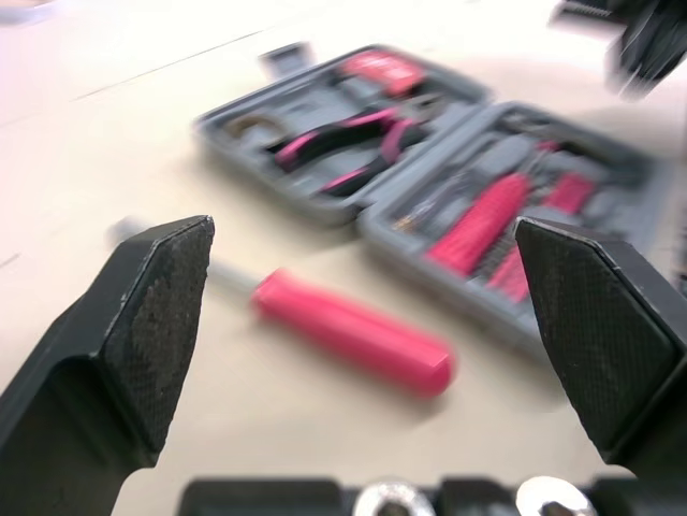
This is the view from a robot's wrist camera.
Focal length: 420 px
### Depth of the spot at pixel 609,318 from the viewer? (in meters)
Roughly 0.065 m

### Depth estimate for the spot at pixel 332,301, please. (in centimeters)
Roughly 17.8 cm

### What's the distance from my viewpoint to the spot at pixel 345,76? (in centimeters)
Roughly 33.7 cm

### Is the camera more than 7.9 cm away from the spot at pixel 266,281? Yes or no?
Yes

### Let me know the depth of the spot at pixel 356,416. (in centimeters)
Roughly 16.1 cm

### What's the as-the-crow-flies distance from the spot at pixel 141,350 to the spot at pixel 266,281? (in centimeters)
Roughly 12.8 cm

